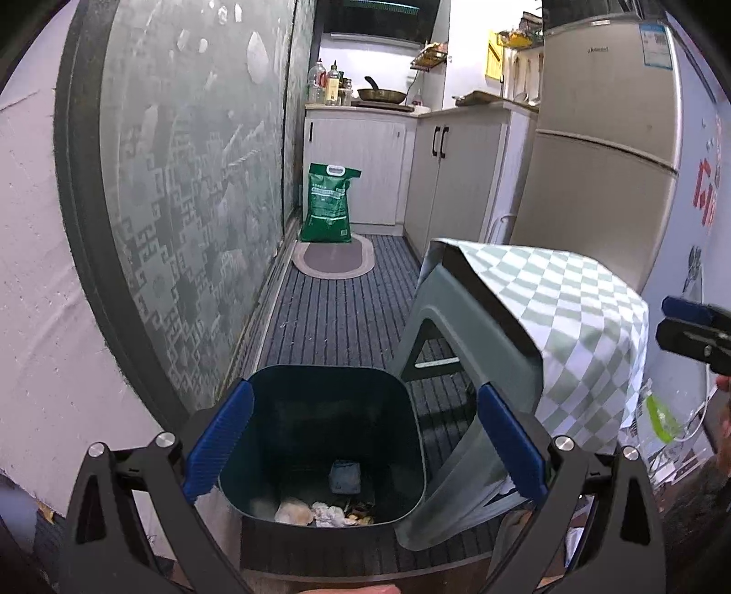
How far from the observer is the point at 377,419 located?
42.4cm

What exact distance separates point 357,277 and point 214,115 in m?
0.89

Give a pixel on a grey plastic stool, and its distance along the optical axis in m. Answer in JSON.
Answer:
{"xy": [502, 361], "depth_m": 0.227}

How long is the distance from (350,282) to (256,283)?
1.514ft

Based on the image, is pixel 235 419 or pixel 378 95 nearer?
pixel 235 419

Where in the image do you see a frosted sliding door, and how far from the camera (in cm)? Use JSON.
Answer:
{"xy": [182, 205], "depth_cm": 31.2}

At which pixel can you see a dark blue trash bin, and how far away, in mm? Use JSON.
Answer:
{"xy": [292, 411], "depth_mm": 409}

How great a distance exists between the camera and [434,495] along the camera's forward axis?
0.31 m

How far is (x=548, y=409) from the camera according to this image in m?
0.18

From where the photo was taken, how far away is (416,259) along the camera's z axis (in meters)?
1.37

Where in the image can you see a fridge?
(602, 151)

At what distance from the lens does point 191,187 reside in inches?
12.85

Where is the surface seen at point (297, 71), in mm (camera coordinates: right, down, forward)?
(-329, -1176, 1033)

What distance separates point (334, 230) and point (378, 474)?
1195 millimetres

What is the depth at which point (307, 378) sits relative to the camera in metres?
0.38

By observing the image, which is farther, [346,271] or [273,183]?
[346,271]

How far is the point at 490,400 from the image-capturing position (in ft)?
0.31

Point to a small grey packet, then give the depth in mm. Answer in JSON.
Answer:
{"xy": [345, 475], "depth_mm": 469}

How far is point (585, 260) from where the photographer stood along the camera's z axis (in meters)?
0.36

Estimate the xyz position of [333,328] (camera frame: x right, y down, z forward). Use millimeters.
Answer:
(-91, 82, 888)

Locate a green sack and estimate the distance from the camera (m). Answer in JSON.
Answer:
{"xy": [329, 203], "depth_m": 1.369}

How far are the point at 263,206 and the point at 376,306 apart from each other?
51.6 centimetres

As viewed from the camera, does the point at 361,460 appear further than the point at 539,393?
Yes
